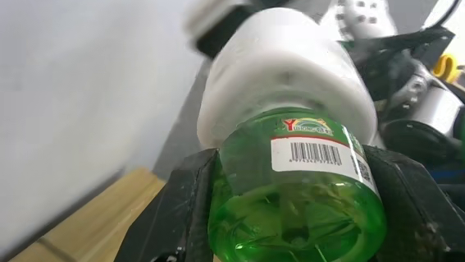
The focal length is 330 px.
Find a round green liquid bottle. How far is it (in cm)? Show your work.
Position in the image: (298, 213)
Edge pixels: (213, 187), (381, 205)
Size in the image = sqrt((381 - 213)^2 + (205 - 187)^2) = 169 px
True size: about 3.9 cm
Depth = focal length * true size / size in the image = 330 * 3.9 / 169 = 7.6 cm
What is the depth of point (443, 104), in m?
0.285
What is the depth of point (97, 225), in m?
0.395
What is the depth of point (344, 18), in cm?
29.2
